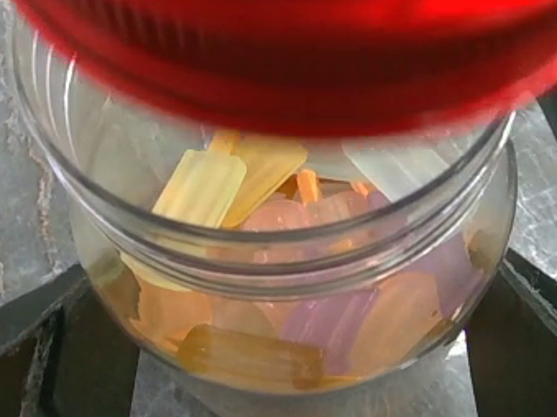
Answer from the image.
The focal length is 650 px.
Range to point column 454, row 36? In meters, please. 0.039m
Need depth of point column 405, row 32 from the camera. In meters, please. 0.038m
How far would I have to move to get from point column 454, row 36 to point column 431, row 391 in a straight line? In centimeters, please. 15.2cm
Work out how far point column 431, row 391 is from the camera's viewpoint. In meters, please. 0.176m
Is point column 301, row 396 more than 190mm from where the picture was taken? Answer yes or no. no
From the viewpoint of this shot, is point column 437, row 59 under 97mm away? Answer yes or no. yes
